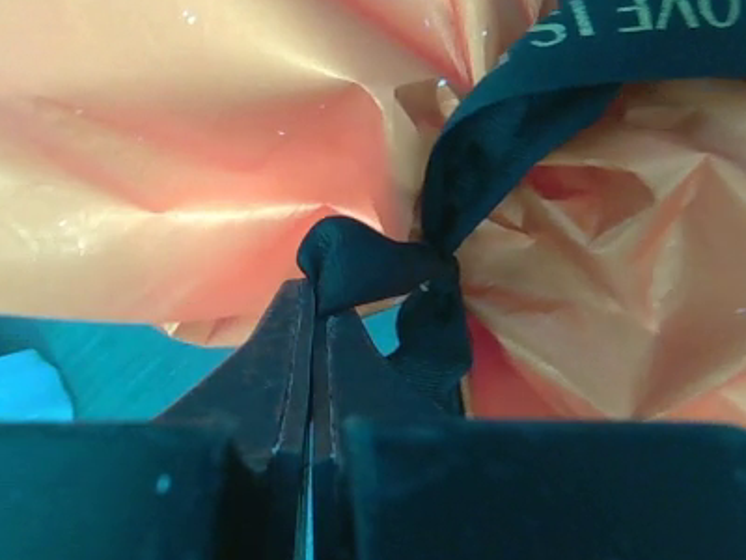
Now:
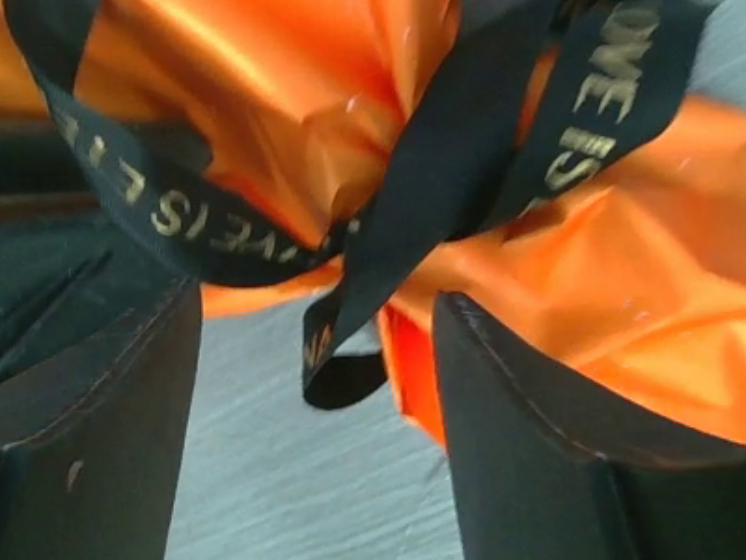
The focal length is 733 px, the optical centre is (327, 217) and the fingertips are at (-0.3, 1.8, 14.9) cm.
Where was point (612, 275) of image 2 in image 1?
[720, 275]
